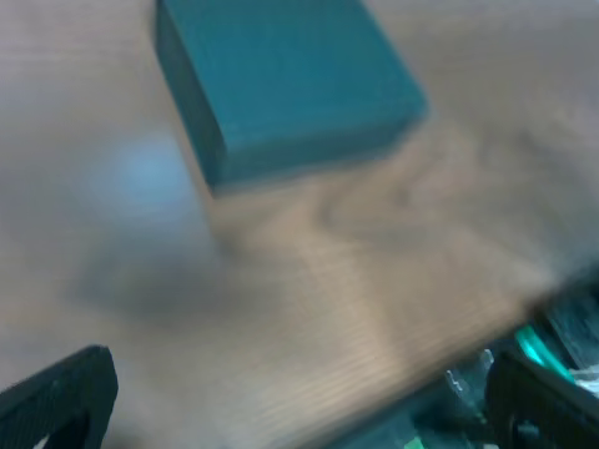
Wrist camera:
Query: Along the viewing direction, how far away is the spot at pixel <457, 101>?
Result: It's roughly 523 millimetres from the lens.
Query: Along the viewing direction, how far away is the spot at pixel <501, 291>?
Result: It's roughly 408 millimetres from the lens.
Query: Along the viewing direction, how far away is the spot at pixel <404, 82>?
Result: It's roughly 374 millimetres from the lens.
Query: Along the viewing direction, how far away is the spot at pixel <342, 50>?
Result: It's roughly 368 millimetres from the lens.
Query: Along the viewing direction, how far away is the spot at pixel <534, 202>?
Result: It's roughly 480 millimetres from the lens.
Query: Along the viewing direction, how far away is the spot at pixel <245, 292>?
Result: It's roughly 332 millimetres from the lens.
